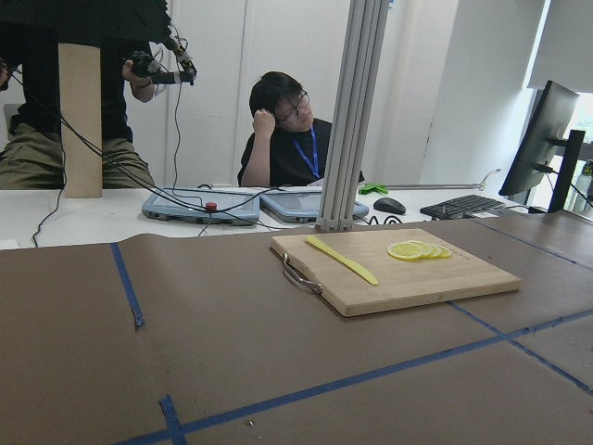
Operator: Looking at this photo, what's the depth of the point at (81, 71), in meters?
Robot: about 1.09 m
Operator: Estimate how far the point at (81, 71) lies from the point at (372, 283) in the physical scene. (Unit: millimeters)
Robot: about 945 mm
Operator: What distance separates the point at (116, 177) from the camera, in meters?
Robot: about 1.48 m
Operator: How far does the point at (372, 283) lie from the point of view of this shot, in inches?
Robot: about 23 in
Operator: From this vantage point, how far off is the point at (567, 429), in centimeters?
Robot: about 39 cm
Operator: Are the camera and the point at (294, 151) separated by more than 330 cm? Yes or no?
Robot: no
